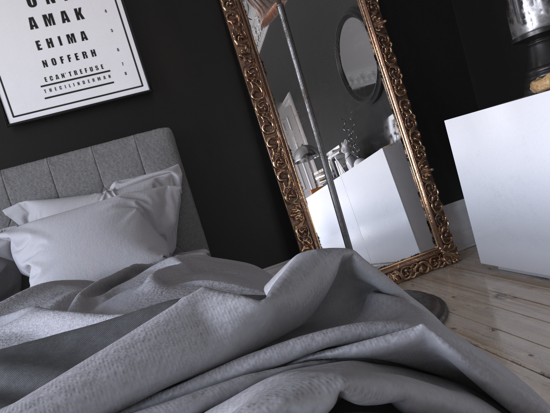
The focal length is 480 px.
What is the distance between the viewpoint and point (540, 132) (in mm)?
2050

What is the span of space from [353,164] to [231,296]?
8.01ft

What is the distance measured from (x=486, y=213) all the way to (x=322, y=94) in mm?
1172

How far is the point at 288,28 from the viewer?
2.26m

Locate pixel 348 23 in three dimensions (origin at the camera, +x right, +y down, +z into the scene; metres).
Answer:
(0.46, -1.20, 2.98)

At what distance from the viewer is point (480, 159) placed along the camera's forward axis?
2.46 m

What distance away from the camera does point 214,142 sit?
2.87 m

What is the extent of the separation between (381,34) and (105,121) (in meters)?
1.77

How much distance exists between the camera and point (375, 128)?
9.78 ft

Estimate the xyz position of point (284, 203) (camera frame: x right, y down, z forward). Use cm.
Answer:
(6, -7, 282)

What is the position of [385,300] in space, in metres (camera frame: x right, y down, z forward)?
(0.17, 0.13, 0.71)

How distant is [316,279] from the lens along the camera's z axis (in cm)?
66

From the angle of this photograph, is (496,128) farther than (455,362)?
Yes

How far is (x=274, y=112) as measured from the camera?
9.24 feet

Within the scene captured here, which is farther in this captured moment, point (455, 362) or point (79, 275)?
point (79, 275)

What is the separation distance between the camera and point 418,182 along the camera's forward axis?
3005mm

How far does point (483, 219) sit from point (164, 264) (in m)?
1.80

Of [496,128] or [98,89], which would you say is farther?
[98,89]

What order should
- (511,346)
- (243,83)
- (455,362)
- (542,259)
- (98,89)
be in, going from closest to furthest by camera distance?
1. (455,362)
2. (511,346)
3. (542,259)
4. (98,89)
5. (243,83)

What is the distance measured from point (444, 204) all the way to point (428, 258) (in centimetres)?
48

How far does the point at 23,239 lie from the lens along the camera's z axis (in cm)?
206

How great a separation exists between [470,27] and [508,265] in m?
1.64

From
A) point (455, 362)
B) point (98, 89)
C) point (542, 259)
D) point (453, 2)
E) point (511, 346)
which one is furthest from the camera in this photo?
point (453, 2)
